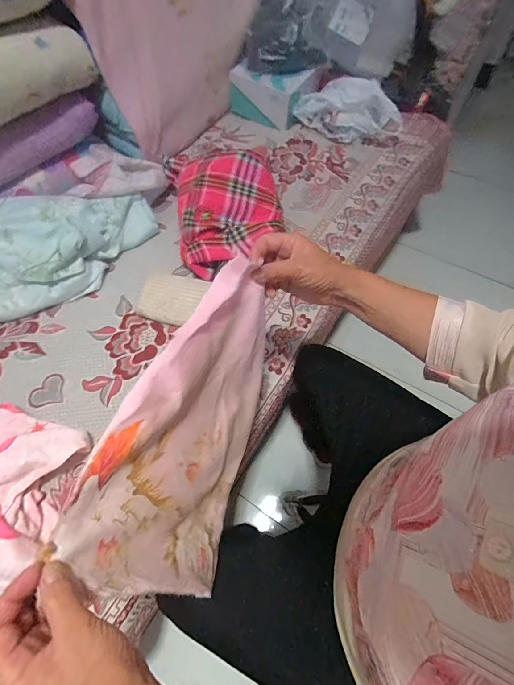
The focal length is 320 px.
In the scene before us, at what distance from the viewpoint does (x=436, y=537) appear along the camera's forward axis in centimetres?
23.1

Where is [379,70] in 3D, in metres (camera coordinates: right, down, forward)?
(0.390, -0.865, 1.030)

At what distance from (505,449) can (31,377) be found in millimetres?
784

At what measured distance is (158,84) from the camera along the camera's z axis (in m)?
0.966

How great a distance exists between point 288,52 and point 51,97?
0.677m

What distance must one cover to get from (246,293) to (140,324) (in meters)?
0.409

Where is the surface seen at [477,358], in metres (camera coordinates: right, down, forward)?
(0.240, 0.017, 0.354)

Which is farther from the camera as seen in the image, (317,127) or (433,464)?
(317,127)

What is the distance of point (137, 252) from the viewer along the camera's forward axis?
82.9 cm

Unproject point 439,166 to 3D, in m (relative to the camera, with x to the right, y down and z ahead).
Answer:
(0.600, -0.578, 1.063)

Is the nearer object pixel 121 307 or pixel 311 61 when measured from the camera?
pixel 121 307

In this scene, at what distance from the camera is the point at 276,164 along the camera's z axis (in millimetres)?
966

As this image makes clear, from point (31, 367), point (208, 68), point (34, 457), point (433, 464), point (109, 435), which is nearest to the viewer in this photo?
point (433, 464)

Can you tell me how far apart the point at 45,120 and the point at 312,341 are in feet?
2.671

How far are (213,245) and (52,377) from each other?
17.62 inches

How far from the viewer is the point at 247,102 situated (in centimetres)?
103.8

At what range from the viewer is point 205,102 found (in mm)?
1049

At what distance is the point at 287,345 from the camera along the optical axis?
714 mm

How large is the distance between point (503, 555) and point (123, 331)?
0.704m

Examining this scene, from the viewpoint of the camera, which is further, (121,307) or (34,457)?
(121,307)

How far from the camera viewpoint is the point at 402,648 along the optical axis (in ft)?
0.688

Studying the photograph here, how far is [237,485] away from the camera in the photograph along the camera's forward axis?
97.6 centimetres

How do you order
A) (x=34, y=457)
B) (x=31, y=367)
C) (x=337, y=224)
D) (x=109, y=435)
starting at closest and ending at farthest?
(x=109, y=435) < (x=34, y=457) < (x=31, y=367) < (x=337, y=224)
